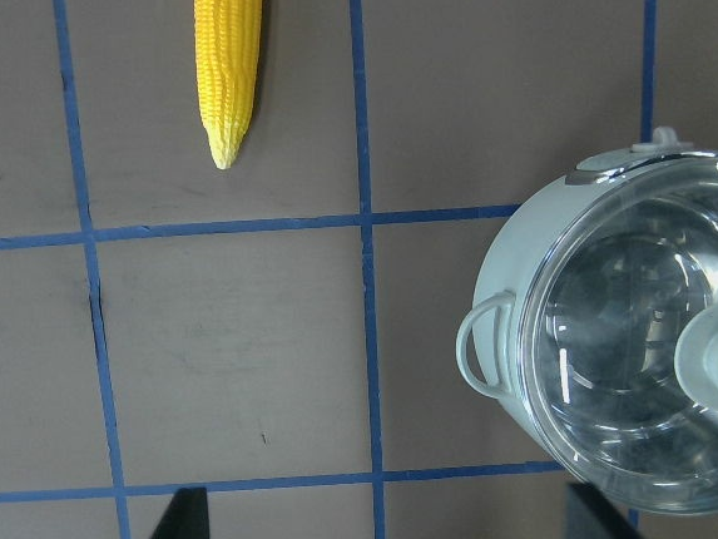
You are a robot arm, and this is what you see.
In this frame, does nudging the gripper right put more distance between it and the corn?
Yes
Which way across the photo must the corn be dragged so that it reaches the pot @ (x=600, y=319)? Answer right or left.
Right
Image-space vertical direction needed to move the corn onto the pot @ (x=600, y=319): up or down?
Down
